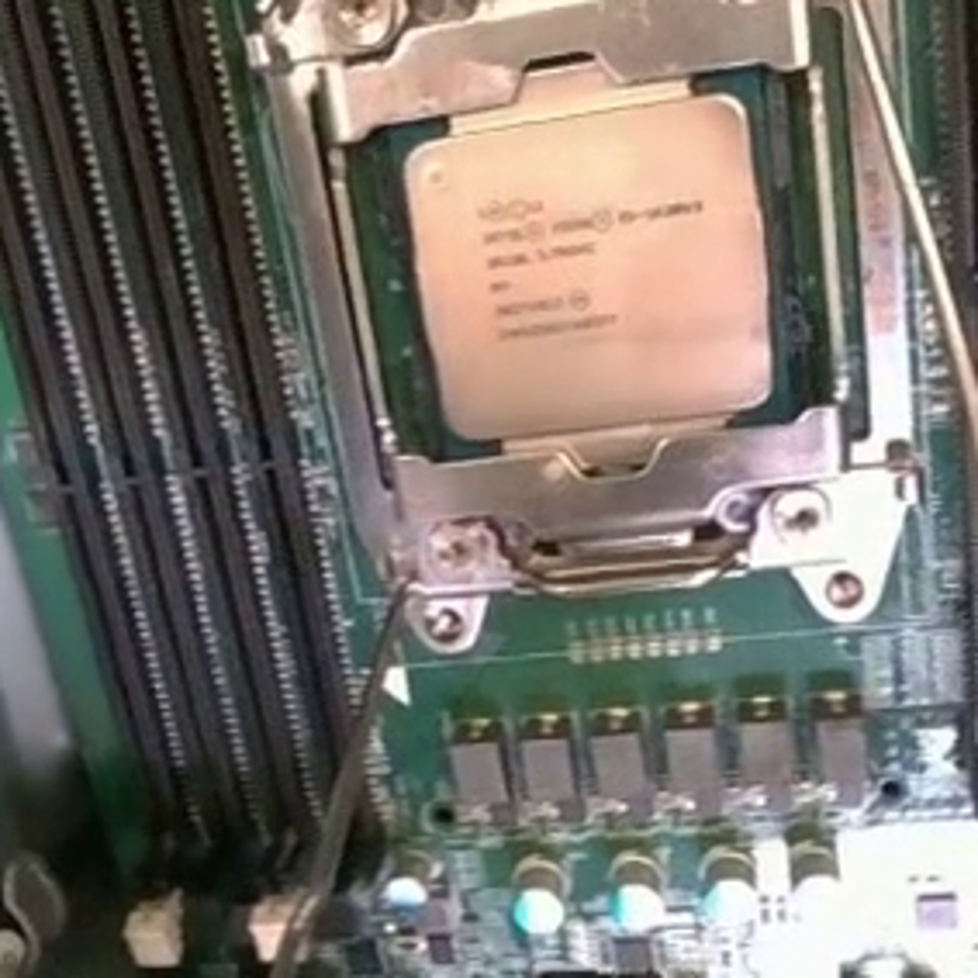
Between the green motherboard and the cpu, the greater distance from the camera belongs to the green motherboard.
The real-world width of the cpu is close to 1.7 inches.
